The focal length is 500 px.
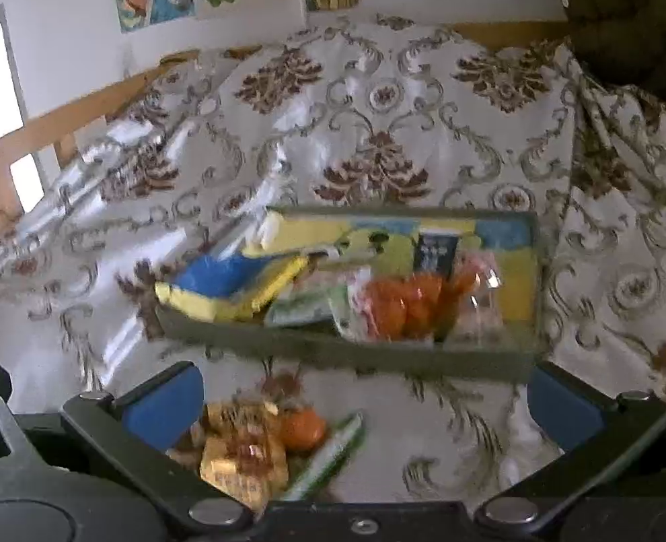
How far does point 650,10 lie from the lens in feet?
2.001

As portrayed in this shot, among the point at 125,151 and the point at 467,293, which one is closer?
the point at 467,293

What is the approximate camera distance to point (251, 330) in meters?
0.440

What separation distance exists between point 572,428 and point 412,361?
301 millimetres

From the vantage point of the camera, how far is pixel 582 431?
0.301 feet

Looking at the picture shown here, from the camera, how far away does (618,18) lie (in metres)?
0.714

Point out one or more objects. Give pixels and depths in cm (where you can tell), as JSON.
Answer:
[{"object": "shallow grey tray", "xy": [359, 352], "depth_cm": 41.0}, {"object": "green-white stick", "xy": [329, 457], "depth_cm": 34.3}, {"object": "green-white packet", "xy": [309, 306], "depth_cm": 45.3}, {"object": "yellow-and-blue packet", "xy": [231, 289]}, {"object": "golden wrapped packet", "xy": [241, 453], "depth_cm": 34.2}]

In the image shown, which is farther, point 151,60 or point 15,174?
point 151,60

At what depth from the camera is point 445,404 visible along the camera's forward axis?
1.230 ft

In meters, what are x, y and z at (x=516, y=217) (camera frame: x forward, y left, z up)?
(0.554, -0.212, 0.061)

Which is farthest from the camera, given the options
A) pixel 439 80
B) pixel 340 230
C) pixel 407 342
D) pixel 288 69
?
pixel 288 69

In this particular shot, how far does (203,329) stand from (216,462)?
0.519 feet

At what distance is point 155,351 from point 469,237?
0.366m

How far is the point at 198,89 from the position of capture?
106.4 centimetres

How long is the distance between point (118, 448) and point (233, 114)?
2.678ft

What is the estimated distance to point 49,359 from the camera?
0.420m

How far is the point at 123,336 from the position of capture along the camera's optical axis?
1.535ft

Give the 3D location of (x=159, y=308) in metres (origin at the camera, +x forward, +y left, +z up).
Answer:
(0.477, 0.172, -0.038)
